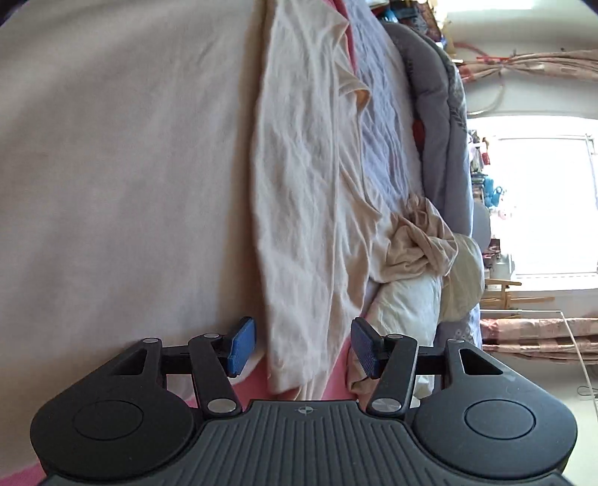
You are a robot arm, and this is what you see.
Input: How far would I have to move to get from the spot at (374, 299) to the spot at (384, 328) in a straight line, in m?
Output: 0.052m
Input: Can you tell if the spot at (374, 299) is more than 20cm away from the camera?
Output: yep
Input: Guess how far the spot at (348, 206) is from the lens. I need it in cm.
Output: 28.1cm
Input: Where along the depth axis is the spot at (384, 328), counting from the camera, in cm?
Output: 34.2cm
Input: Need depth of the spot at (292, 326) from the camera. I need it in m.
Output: 0.175m
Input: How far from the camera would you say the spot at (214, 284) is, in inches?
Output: 5.4in
